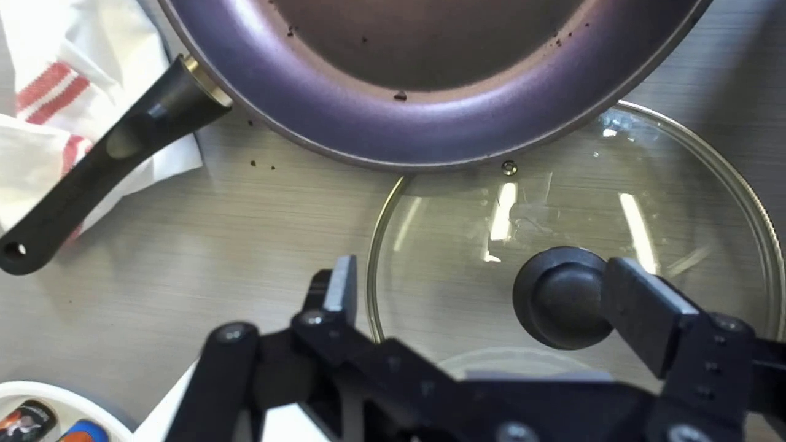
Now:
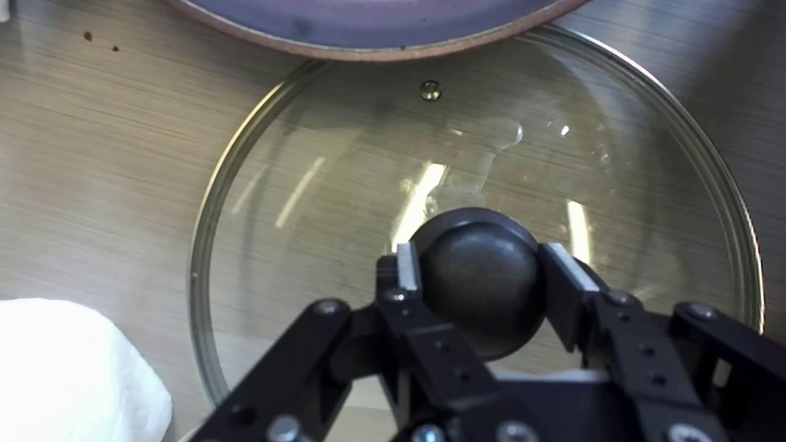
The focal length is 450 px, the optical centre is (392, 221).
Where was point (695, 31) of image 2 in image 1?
[703, 74]
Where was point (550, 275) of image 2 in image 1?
[623, 288]
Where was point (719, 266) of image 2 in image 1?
[754, 240]
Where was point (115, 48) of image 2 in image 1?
[273, 167]
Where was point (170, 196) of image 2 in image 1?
[327, 259]
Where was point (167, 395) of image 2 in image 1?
hidden
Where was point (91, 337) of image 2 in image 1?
hidden
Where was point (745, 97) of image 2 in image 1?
[753, 114]
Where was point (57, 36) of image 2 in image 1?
[232, 166]
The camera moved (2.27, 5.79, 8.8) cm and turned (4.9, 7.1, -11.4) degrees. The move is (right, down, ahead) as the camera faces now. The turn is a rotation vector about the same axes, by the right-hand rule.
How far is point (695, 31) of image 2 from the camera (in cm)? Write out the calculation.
Same point in image 1: (703, 74)
Lens distortion: small
Corrected for the turn = (703, 74) rotated by (-4.9, -7.1, 11.4) degrees = (639, 177)
Parallax in y = 177 - 31 = 146 px
Pixels from centre = 177 - 221 = -44 px
Depth = (focal length * move down - pixels from centre * move ahead) / parallax = (450 * 5.79 - (-44) * 8.8) / 146 = (2605.5 - (-387.2)) / 146 = 2992.7 / 146 = 20.5 cm
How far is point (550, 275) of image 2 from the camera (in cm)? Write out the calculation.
Same point in image 1: (623, 288)
Lens distortion: small
Corrected for the turn = (623, 288) rotated by (-4.9, -7.1, 11.4) degrees = (540, 361)
Parallax in y = 361 - 275 = 86 px
Pixels from centre = 361 - 221 = 140 px
Depth = (focal length * move down - pixels from centre * move ahead) / parallax = (450 * 5.79 - 140 * 8.8) / 86 = (2605.5 - 1232) / 86 = 1373.5 / 86 = 16.0 cm
